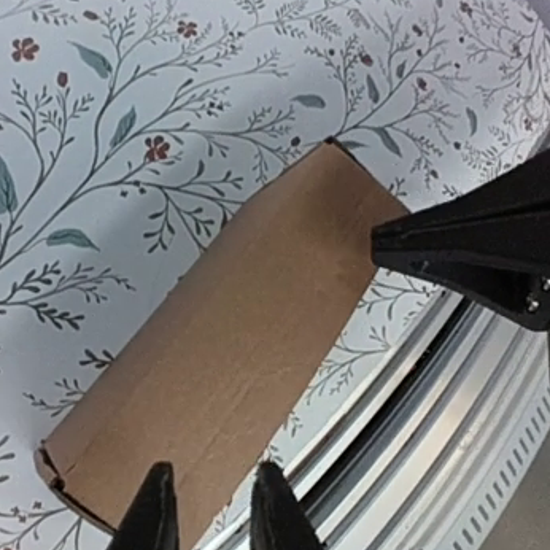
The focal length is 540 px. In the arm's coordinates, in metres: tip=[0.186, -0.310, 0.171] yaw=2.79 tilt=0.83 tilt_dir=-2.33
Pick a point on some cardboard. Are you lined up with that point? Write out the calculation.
Cardboard: at (199, 390)
Going straight down, the gripper lands at: (116, 438)
Offset right in the image ≈ 0.029 m
Offset up in the image ≈ 0.017 m
Image right, in the arm's axes = (cos(yaw), sin(yaw)) = (cos(2.79), sin(2.79)) = (-0.939, 0.344)
Image up, in the arm's axes = (-sin(yaw), cos(yaw)) = (-0.344, -0.939)
Move = offset right × image right + offset up × image up = 0.029 × (-0.939, 0.344) + 0.017 × (-0.344, -0.939) = (-0.033, -0.006) m
Target = tip + move = (0.186, -0.310) + (-0.033, -0.006) = (0.153, -0.316) m
Distance to move = √((-0.033)² + (-0.006)²) = 0.034 m
Lined up (within 0.02 m)? 0.034 ≥ 0.02, so no
